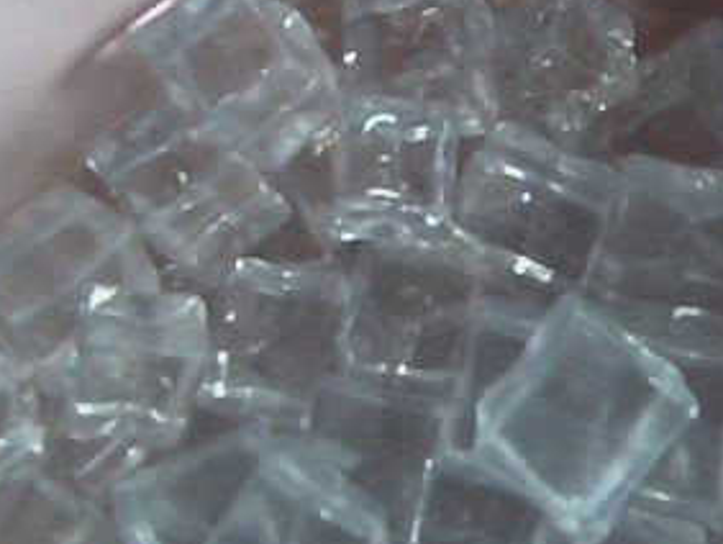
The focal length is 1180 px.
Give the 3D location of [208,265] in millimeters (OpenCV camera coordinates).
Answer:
(-24, -1, 197)

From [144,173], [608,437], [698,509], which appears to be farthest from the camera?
[144,173]

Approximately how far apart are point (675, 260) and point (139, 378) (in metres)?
0.085

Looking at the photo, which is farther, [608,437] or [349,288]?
[349,288]

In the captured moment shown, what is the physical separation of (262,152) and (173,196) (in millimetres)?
17

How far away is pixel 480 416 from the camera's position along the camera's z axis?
0.165 m

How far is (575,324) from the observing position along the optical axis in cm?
15.8

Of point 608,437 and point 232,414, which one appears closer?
point 608,437

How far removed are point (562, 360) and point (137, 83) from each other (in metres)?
0.083

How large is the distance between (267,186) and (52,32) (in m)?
0.040

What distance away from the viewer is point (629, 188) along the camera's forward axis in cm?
18.0

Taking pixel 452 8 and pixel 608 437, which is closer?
pixel 608 437

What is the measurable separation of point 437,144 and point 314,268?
2.8cm

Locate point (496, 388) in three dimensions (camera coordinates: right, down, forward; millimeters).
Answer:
(19, 16, 167)

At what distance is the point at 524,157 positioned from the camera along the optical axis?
0.612 ft

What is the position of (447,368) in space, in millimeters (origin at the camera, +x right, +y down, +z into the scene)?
(13, 15, 184)

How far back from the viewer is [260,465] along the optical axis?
17.0 centimetres

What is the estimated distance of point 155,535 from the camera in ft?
0.579

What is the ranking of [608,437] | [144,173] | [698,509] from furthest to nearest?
[144,173]
[698,509]
[608,437]

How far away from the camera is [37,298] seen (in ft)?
0.640

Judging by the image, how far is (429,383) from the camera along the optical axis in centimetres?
18.5

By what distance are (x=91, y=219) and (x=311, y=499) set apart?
64 millimetres

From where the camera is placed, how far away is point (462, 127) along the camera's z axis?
7.41 inches
